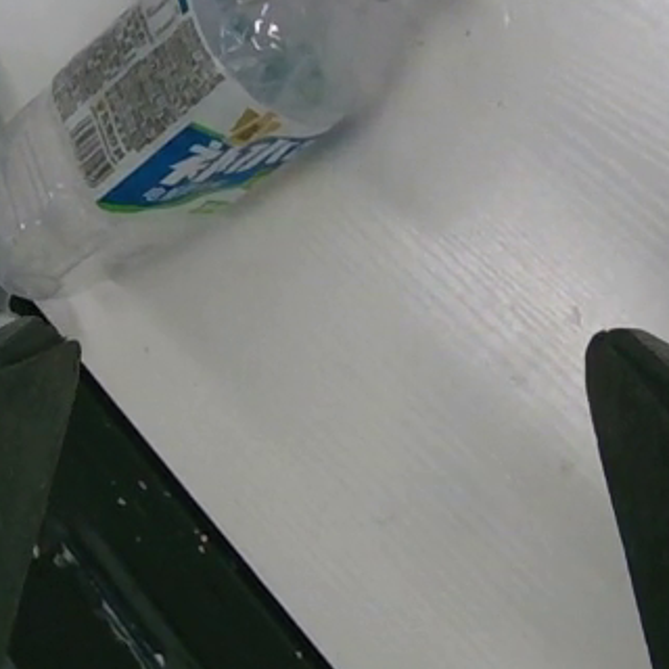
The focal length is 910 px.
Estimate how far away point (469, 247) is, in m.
0.291
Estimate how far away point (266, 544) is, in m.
0.335
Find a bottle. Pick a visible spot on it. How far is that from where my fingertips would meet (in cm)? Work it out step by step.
Where the fingertips would meet: pixel (327, 341), depth: about 14.9 cm
Bottle: pixel (216, 78), depth: about 26.7 cm
Ahead = object depth - fingertip depth = 26.7 - 14.9 = 11.8 cm
Right of the fingertips: about -3.5 cm
Down from the fingertips: about -6.3 cm
Total distance = sqrt(ahead^2 + right^2 + down^2) = sqrt(11.8^2 + (-3.5)^2 + (-6.3)^2) = 13.8 cm
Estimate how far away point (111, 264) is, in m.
0.357
